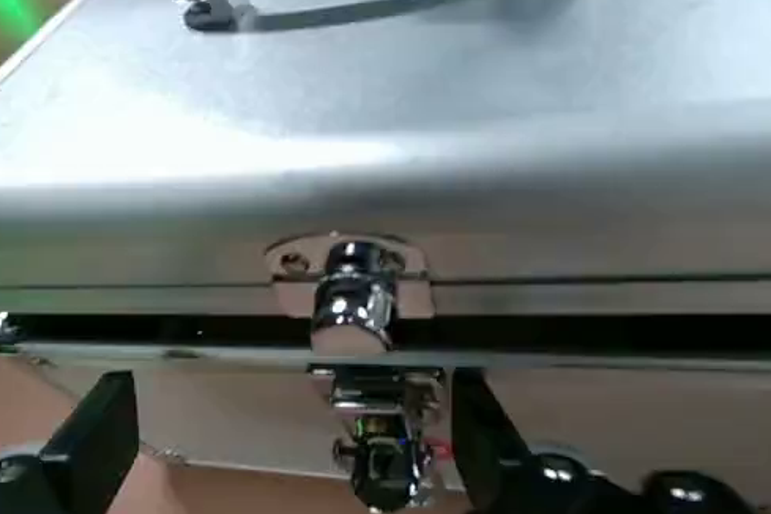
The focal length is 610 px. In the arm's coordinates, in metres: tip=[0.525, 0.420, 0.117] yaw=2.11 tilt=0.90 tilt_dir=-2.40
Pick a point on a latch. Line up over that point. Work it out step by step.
Latch: at (358, 297)
Going straight down, the gripper lands at: (298, 383)
Error right in the picture ≈ 0.027 m
Error up in the picture ≈ -0.008 m (measured parallel to the ground, though from here the point appears above the landing spot)
Picture right, in the arm's axes = (cos(yaw), sin(yaw)) = (cos(2.11), sin(2.11)) = (-0.513, 0.858)
Picture up, in the arm's axes = (-sin(yaw), cos(yaw)) = (-0.858, -0.513)
Move = error right × picture right + error up × picture up = 0.027 × (-0.513, 0.858) + (-0.008) × (-0.858, -0.513) = (-0.007, 0.027) m
Target = tip + move = (0.525, 0.420) + (-0.007, 0.027) = (0.518, 0.447) m
Length of the move = √((-0.007)² + 0.027²) = 0.028 m
Lined up before moving (within 0.02 m)? 0.028 ≥ 0.02, so no
